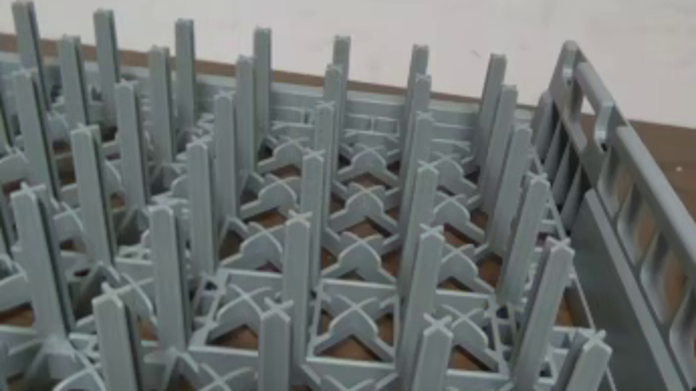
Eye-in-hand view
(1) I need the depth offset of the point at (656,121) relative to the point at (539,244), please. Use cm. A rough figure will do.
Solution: 19
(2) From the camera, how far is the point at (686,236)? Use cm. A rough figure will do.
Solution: 26
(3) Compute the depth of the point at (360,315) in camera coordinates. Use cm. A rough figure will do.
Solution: 32
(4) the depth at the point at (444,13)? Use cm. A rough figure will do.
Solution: 57
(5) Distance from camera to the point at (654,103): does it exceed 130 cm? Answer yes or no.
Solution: no
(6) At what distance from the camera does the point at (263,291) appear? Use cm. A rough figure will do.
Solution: 33
